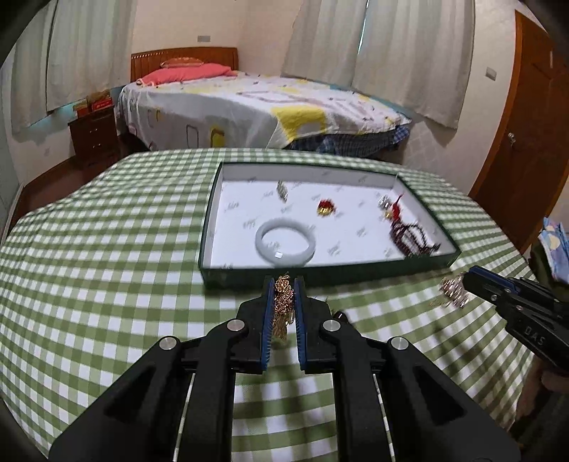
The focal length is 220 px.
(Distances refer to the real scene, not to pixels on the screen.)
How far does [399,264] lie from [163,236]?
0.904 ft

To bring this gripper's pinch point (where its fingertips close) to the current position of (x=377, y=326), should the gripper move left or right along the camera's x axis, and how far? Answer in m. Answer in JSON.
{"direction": "right", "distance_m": 0.091}

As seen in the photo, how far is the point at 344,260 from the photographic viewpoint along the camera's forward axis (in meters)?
0.245

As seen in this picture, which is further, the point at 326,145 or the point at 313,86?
the point at 313,86

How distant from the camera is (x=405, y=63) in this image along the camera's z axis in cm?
107.4

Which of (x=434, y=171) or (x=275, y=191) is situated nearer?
(x=275, y=191)

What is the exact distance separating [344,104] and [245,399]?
114.9 cm

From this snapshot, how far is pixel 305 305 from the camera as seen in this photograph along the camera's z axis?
9.1 cm

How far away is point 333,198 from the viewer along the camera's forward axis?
0.342 metres

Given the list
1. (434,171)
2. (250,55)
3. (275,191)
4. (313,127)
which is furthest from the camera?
(250,55)

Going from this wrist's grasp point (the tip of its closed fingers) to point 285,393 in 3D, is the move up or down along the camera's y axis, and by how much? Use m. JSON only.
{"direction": "down", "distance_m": 0.092}

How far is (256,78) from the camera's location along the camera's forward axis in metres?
1.531

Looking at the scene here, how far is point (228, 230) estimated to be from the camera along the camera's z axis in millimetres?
260

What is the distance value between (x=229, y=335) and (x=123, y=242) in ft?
0.776

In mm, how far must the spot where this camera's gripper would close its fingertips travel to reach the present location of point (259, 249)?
110

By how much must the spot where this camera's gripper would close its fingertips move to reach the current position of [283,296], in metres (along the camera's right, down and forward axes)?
(-0.001, 0.005, -0.006)

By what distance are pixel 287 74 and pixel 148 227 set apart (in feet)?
7.205

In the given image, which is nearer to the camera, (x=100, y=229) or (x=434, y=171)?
(x=100, y=229)

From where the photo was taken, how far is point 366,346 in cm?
6.2

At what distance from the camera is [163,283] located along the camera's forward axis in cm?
19.2

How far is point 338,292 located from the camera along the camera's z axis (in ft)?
0.701

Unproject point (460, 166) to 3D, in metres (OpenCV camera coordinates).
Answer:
(1.379, -0.497, 1.258)

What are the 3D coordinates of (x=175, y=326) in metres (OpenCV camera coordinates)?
(-0.096, 0.085, 0.162)

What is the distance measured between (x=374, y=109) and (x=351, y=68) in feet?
2.214

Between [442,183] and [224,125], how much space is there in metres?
0.695

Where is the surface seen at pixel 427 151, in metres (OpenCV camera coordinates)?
(1.144, -0.623, 1.401)

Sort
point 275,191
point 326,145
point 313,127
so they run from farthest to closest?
point 326,145 → point 313,127 → point 275,191
